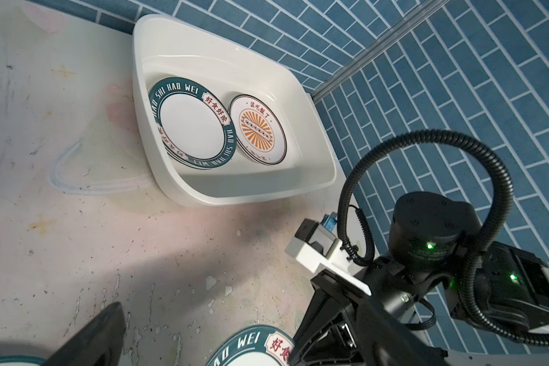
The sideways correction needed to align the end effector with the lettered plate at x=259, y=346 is 0.028 m to the right.
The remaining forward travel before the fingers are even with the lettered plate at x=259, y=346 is 0.156 m.
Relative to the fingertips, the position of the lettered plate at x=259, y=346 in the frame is lower.
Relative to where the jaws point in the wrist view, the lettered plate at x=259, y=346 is 0.315 m down.
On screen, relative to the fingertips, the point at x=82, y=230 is higher.
